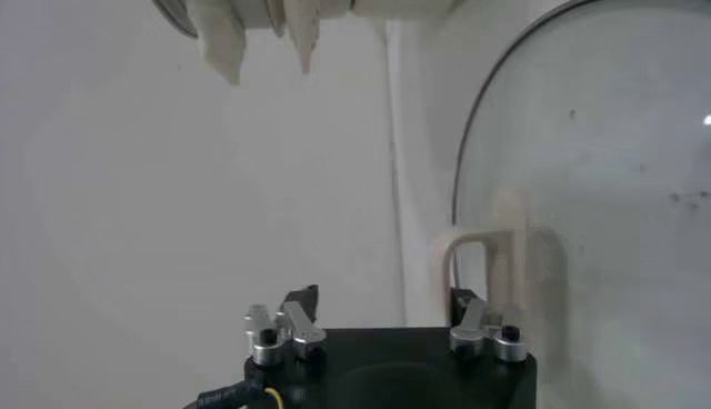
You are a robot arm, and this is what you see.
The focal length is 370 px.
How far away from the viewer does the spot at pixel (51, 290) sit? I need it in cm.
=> 55.3 cm.
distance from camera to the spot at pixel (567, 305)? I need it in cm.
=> 18.9 cm.
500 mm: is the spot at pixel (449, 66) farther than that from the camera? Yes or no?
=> No.
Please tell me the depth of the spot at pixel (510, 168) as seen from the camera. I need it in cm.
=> 23.3 cm.
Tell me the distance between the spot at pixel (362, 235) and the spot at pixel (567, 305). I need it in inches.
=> 16.5 in.
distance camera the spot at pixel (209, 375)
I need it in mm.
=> 587 mm.
